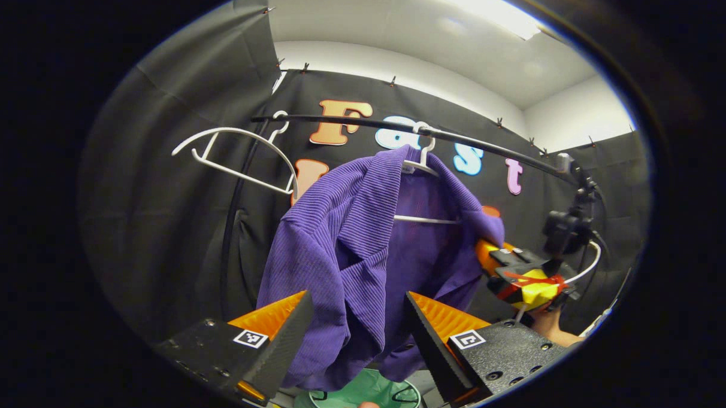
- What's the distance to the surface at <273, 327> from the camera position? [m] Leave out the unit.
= 0.079
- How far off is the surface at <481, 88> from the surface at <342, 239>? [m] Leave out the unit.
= 2.422
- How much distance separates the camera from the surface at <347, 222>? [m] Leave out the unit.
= 0.202
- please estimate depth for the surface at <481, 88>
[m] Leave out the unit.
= 1.472
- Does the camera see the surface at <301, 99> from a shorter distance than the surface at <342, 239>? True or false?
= False.
